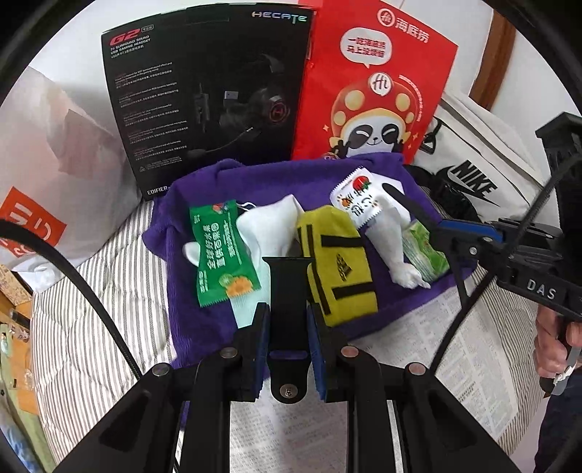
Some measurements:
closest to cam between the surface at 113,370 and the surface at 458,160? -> the surface at 113,370
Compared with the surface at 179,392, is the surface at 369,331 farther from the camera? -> yes
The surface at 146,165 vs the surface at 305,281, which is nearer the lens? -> the surface at 305,281
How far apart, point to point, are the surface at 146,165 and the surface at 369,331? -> about 29.7 cm
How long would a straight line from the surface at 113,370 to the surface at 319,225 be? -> about 24.7 cm
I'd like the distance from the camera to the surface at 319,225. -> about 19.2 cm
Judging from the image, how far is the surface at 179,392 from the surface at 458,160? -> about 44.9 cm
